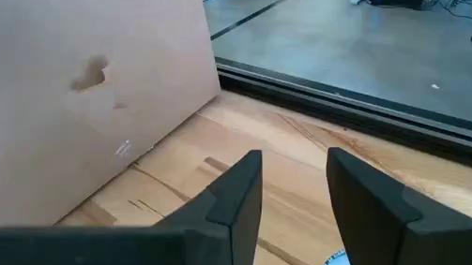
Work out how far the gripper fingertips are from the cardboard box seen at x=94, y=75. 0.187 m.
